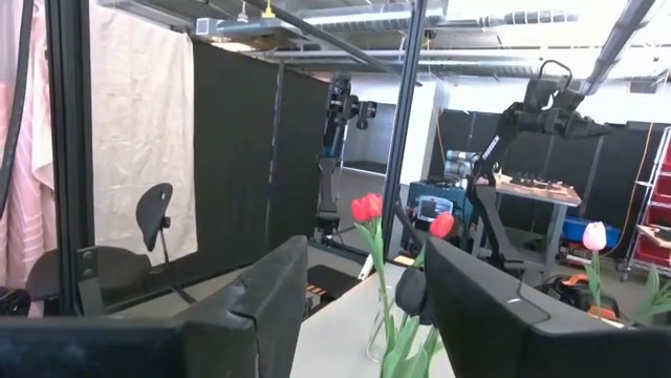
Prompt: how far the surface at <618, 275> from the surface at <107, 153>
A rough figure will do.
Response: 186 inches

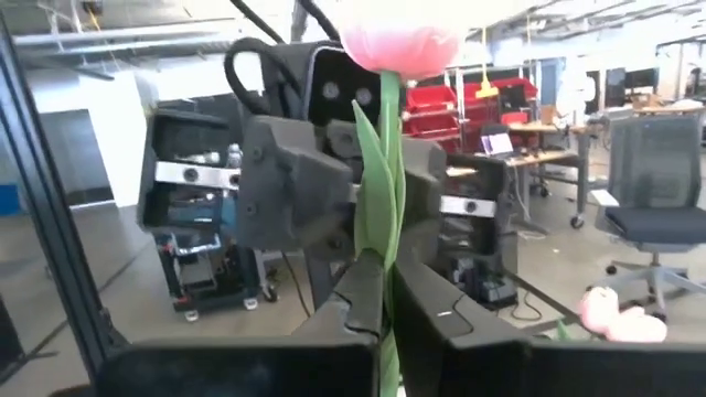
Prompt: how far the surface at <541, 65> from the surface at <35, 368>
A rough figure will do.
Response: 236 inches

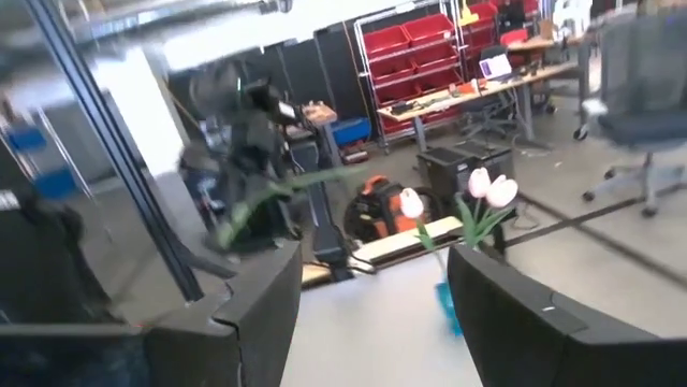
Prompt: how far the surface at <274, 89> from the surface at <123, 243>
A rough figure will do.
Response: 171 inches

